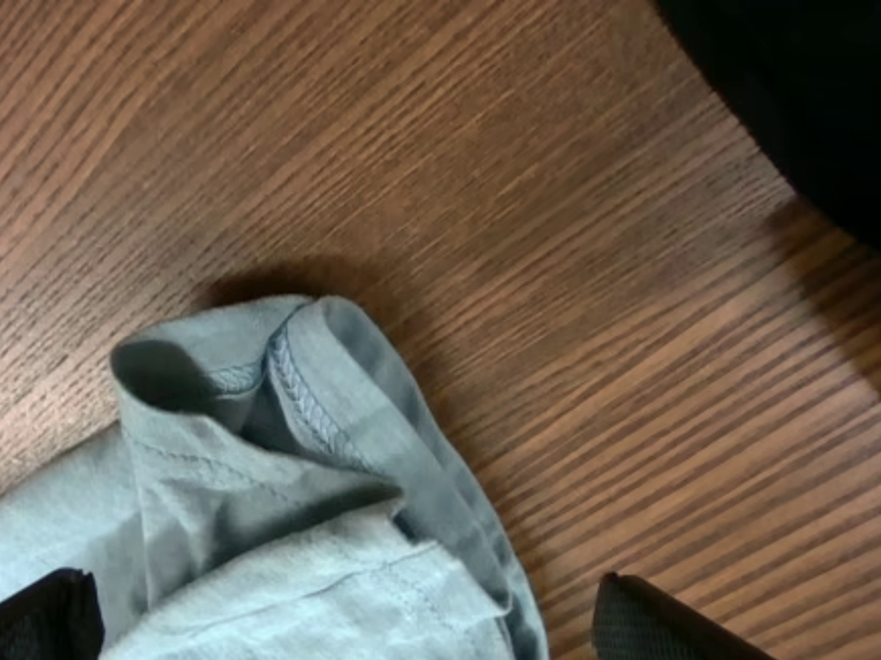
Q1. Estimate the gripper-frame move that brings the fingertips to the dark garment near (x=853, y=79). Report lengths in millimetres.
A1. right by 98; up by 69; forward by 66

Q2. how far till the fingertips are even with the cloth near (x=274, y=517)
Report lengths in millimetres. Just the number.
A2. 68

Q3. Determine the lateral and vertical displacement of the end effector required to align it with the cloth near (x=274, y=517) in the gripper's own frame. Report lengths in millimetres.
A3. left by 19; down by 37

